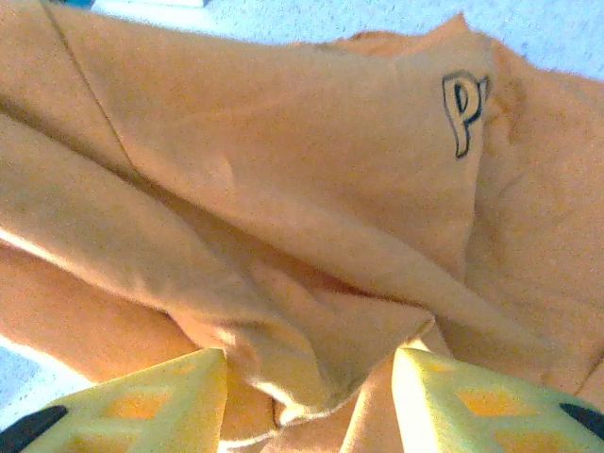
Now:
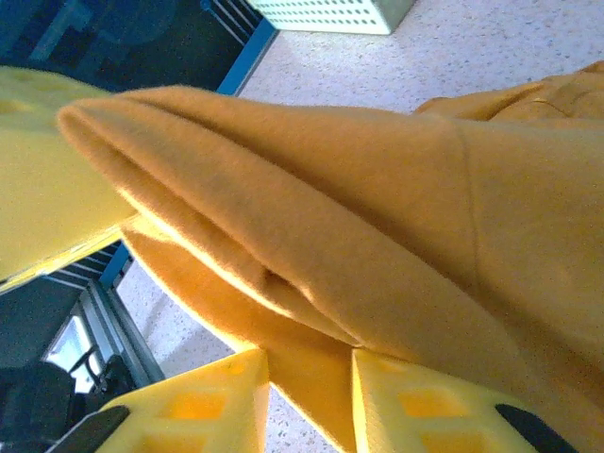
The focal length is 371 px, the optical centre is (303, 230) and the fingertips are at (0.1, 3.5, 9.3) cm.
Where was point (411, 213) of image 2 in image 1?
[26, 97]
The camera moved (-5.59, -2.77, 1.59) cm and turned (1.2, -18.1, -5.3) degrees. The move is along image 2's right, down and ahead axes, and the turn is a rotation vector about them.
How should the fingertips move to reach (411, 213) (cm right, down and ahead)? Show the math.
In image 1: (26, 97)
Lens distortion: small
With the camera's turn undone = (26, 97) rotated by (-1.2, 18.1, 5.3) degrees = (189, 109)
Disparity in x = 189 - 411 = -222 px
Pixels from centre = 189 - 303 = -114 px
Depth = (focal length * move right - pixels from centre * move ahead) / disparity = (371 * (-5.59) - (-114) * 1.59) / (-222) = (-2073.89 - (-181.26)) / (-222) = -1892.63 / (-222) = 8.5 cm
Right of the camera = (x - centre x) * depth / focal length = (411 - 303) * 8.5 / 371 = 2.5 cm
Down from the camera = (y - centre y) * depth / focal length = (213 - 230) * 8.5 / 371 = -0.4 cm
From the fingertips = (right, down, depth) - fingertips = (2.5, -0.4, 8.5) - (0.1, 3.5, 9.3) = (2.4, -3.9, -0.8) cm
If I closed now, would that point be between the fingertips? no
